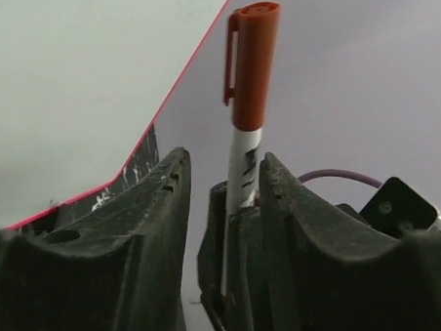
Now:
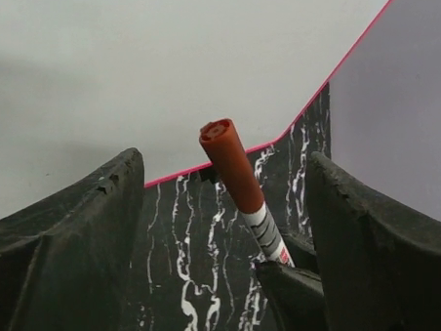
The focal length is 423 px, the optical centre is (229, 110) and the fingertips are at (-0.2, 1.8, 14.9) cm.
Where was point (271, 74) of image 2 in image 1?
[107, 107]
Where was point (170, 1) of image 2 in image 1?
[6, 13]
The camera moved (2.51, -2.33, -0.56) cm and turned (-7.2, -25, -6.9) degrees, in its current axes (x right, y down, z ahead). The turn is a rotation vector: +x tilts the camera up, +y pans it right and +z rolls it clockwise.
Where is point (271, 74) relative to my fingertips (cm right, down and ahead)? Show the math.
In image 1: (107, 107)
Lens distortion: small
Without the rotation = (107, 107) rotated by (7.2, 25, 6.9) degrees = (299, 50)
Parallax in x = 299 − 271 = 28 px
Pixels from centre = 299 − 229 = 70 px
Depth = (focal length × move right − pixels from centre × move ahead) ÷ parallax = (423 × 2.51 − 70 × (-0.56)) ÷ 28 = (1061.73 − (-39.2)) ÷ 28 = 1100.93 ÷ 28 = 39.3 cm
Right of the camera = (x − centre x) × depth ÷ focal length = (271 − 229) × 39.3 ÷ 423 = 3.9 cm
Down from the camera = (y − centre y) × depth ÷ focal length = (74 − 110) × 39.3 ÷ 423 = -3.3 cm
Offset = (right, down, depth) − fingertips = (3.9, -3.3, 39.3) − (-0.2, 1.8, 14.9) = (4.1, -5.1, 24.4) cm
Between the fingers? no
